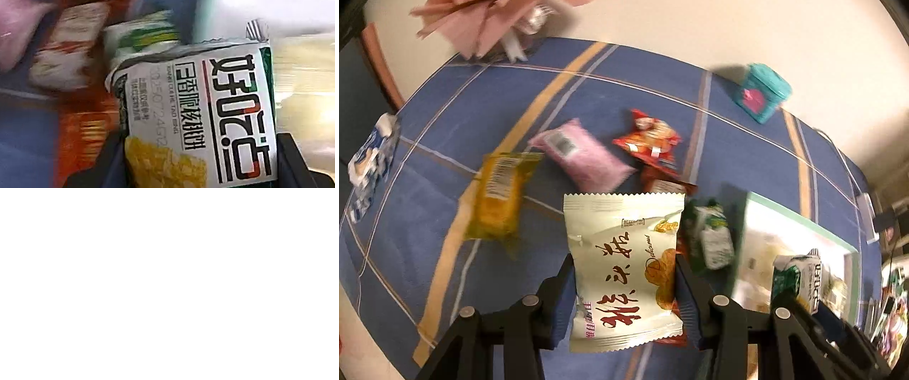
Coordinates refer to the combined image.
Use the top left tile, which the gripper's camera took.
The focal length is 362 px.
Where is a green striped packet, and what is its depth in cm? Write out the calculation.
Location: (142, 31)
Edges: (104, 50), (173, 23)
Apparent span = sqrt((173 - 104)^2 + (50 - 23)^2) = 74 px
Real span: about 4.5 cm
Depth = focal length * real span / apparent span = 362 * 4.5 / 74 = 22.0 cm
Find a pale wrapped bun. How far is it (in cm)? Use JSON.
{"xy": [324, 78], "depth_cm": 16.3}
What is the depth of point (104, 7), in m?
0.240
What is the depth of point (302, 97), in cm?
16.1
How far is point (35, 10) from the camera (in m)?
0.259
